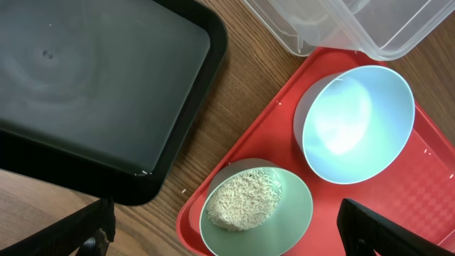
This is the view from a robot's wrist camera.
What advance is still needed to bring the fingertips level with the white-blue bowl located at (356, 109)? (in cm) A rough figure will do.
~18 centimetres.
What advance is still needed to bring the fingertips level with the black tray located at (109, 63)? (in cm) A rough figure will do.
~14 centimetres.
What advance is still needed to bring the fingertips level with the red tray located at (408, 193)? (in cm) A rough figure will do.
~18 centimetres.
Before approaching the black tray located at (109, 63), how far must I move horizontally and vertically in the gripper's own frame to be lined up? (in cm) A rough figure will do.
11 centimetres to the left / 3 centimetres up.
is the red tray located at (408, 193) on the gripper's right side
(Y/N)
Y.
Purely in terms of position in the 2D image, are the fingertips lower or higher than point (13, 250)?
Higher.
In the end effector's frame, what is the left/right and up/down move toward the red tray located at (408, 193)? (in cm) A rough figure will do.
25 centimetres to the right / 15 centimetres down.
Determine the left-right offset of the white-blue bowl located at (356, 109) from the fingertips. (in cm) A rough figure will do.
15 centimetres to the right.
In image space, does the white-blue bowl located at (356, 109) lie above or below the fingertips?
Above.
